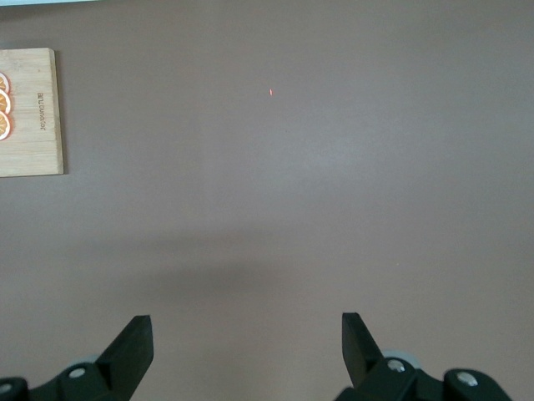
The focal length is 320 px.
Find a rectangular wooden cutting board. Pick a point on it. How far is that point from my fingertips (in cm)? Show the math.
Where the fingertips would meet: pixel (247, 319), depth ≈ 16.4 cm
Rectangular wooden cutting board: pixel (30, 152), depth ≈ 62.0 cm
Forward = object depth − fingertip depth = 62.0 − 16.4 = 45.6 cm
Right of the fingertips ≈ -45.2 cm
Down from the fingertips ≈ -15.5 cm
Straight-line distance = √(forward² + right² + down²) = √(45.6² + (-45.2)² + (-15.5)²) = 66.1 cm
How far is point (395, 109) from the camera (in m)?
0.607
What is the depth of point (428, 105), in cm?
60.5
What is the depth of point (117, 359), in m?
0.116
